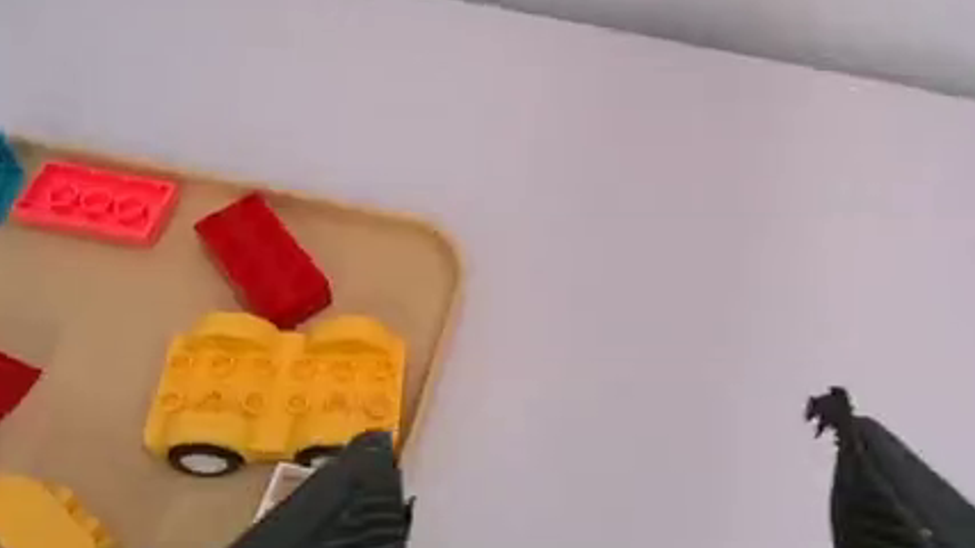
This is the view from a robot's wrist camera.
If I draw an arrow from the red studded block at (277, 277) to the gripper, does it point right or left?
Right.

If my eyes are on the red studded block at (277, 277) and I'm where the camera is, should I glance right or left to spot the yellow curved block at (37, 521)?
Left.

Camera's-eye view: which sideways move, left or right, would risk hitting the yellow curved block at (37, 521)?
Left.

